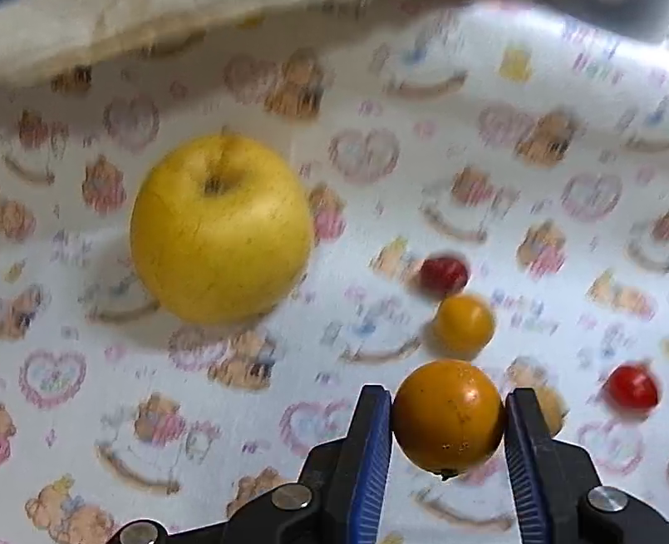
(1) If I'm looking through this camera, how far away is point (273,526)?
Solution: Maybe 7.6 centimeters.
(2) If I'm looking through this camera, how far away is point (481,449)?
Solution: Maybe 11.0 centimeters.
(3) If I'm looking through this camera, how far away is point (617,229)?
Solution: Maybe 27.5 centimeters.
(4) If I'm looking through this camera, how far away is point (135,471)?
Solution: Maybe 18.5 centimeters.
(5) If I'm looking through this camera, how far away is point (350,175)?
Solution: Maybe 27.3 centimeters.
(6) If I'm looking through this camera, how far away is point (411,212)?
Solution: Maybe 28.2 centimeters.
